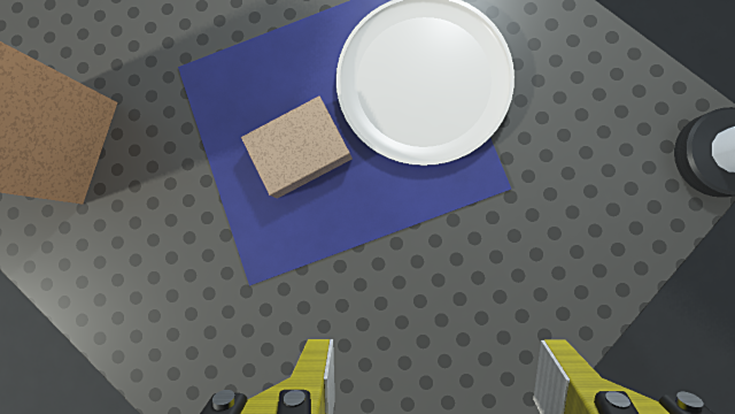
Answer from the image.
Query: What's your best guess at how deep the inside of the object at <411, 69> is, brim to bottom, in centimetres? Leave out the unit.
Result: 1.0
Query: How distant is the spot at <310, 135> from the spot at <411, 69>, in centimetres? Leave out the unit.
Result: 13.6
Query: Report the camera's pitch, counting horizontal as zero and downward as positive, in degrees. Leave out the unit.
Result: 83
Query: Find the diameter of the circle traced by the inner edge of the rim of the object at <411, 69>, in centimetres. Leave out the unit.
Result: 18.3
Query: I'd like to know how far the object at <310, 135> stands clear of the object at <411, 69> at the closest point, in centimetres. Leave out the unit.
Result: 1.4
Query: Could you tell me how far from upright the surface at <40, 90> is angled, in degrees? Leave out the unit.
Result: 0
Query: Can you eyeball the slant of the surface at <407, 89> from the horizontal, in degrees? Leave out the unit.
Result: 0
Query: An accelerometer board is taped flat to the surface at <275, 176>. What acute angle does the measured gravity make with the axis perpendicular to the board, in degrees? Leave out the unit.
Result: 0
